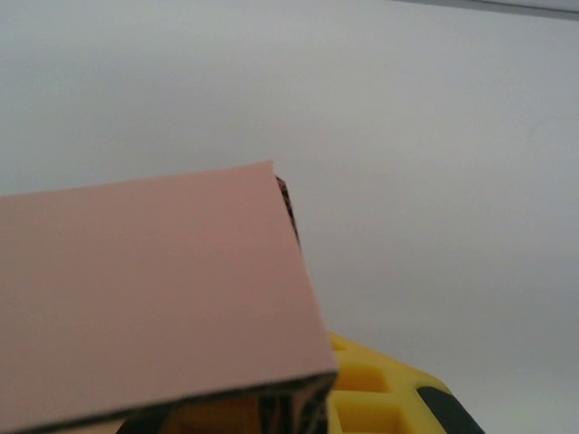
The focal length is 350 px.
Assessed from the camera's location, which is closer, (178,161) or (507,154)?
(178,161)

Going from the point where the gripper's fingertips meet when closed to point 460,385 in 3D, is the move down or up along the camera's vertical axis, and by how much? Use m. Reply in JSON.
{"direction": "down", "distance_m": 0.074}

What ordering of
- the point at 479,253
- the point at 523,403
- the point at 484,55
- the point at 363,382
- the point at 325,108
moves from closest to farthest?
the point at 363,382 → the point at 523,403 → the point at 479,253 → the point at 325,108 → the point at 484,55

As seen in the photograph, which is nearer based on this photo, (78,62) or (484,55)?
(78,62)

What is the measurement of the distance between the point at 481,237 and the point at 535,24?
11.14 inches

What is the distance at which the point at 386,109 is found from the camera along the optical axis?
0.315 meters

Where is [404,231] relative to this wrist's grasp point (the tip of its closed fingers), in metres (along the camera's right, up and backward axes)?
(0.085, 0.024, -0.174)

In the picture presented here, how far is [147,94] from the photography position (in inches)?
11.46

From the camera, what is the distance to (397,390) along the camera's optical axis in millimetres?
63

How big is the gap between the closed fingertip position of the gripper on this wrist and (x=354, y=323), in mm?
151

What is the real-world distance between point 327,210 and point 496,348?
0.150m

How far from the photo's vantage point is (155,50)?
1.022 feet

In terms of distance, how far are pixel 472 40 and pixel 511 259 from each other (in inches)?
9.54

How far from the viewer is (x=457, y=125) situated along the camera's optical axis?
0.318m

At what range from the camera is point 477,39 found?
0.371 meters

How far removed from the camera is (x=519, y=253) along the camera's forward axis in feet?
0.892

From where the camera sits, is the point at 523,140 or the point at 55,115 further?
the point at 523,140

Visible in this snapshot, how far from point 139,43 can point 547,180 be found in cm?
37.9

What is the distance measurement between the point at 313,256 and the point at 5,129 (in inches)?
9.76

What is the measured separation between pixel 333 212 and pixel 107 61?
0.232 metres

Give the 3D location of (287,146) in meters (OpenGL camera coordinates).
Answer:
(-0.004, 0.056, -0.286)

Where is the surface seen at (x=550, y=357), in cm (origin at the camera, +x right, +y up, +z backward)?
(17.8, -9.8, -24.1)

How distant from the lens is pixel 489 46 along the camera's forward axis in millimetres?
369

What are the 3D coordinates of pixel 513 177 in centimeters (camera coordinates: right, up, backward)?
(19.1, 3.3, -30.1)

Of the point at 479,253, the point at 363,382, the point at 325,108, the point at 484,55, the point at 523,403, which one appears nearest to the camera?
the point at 363,382

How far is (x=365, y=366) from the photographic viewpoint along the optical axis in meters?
0.072

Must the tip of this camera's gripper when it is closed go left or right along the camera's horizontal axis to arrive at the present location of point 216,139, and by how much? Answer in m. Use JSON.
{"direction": "left", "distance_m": 0.061}
